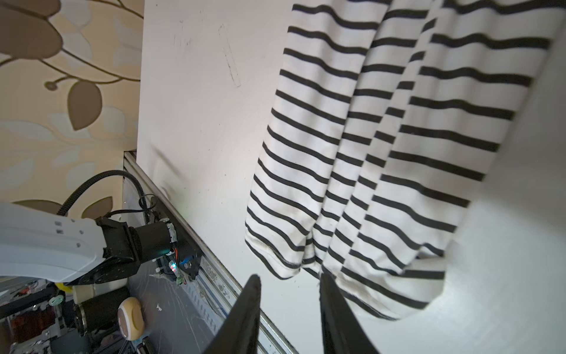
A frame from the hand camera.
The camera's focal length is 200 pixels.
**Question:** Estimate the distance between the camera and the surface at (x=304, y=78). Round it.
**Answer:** 8 inches

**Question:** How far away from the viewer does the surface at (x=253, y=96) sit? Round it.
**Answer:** 10 inches

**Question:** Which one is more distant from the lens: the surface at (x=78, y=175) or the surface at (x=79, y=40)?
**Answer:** The surface at (x=78, y=175)

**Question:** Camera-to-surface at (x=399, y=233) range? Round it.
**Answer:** 6 inches

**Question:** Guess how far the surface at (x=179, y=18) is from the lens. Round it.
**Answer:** 13 inches

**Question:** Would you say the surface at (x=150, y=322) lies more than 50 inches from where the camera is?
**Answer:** No

